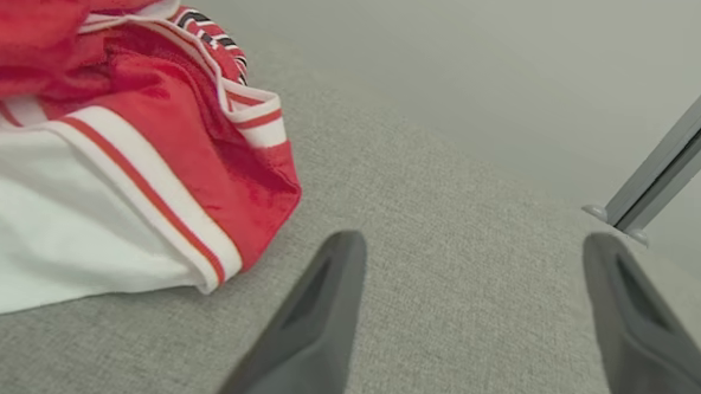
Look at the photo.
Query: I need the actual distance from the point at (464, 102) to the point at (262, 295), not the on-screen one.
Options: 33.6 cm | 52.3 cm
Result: 52.3 cm
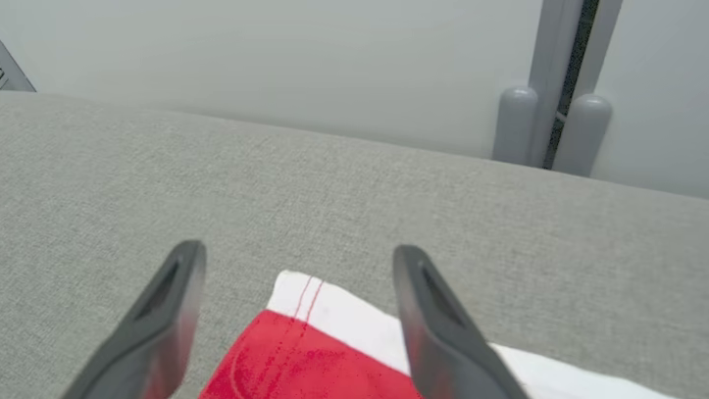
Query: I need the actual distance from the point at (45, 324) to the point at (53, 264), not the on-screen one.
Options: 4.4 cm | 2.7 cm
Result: 4.4 cm
